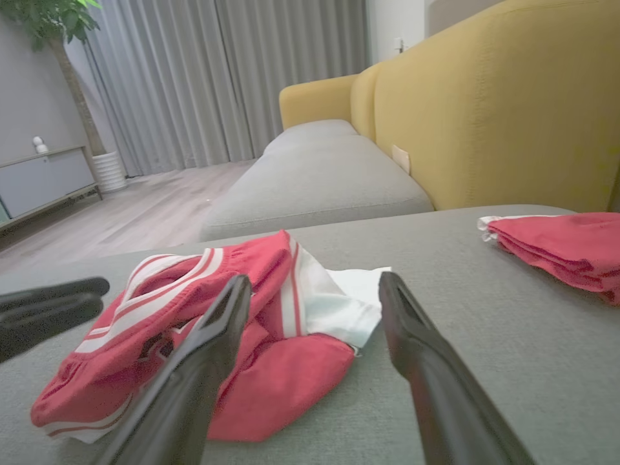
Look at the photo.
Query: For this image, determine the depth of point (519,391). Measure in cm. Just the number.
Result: 19.7
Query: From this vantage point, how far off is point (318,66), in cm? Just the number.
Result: 359.2
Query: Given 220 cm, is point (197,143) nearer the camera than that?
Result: No.
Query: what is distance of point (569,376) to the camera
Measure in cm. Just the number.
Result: 20.1
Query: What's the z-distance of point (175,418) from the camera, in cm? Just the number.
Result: 6.0
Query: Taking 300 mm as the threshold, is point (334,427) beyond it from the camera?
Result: No.
